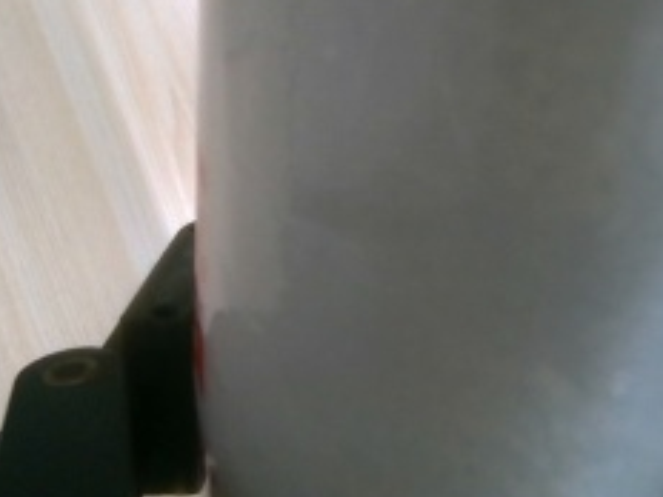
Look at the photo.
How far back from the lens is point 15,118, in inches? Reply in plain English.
The depth of point 15,118 is 8.8 in.

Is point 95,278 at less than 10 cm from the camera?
No.

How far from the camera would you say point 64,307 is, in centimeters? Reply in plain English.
From the viewpoint of this photo, point 64,307 is 21.1 cm away.

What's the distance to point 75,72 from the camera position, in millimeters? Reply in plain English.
Looking through the camera, point 75,72 is about 258 mm away.

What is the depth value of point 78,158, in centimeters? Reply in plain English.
The estimated depth of point 78,158 from the camera is 24.1 cm.

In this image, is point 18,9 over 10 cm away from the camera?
Yes.

